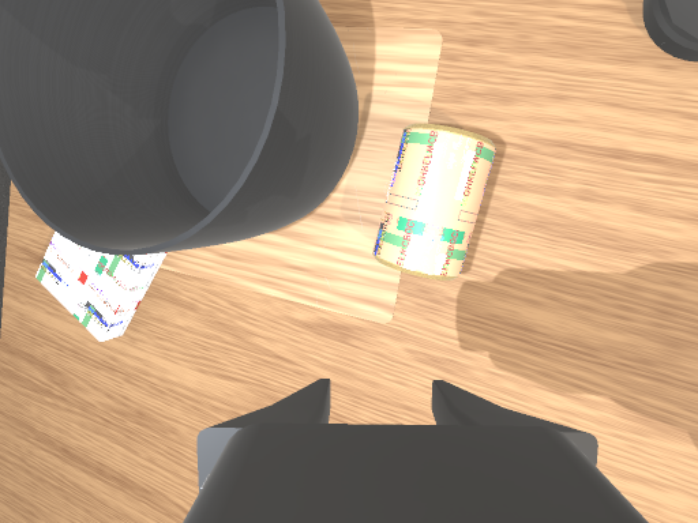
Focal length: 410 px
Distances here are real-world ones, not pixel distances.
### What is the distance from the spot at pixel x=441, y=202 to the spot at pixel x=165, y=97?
About 327 mm

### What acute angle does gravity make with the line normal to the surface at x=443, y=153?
About 6 deg

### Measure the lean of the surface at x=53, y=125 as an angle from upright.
About 1 deg

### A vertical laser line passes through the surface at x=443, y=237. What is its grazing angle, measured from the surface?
About 58 deg

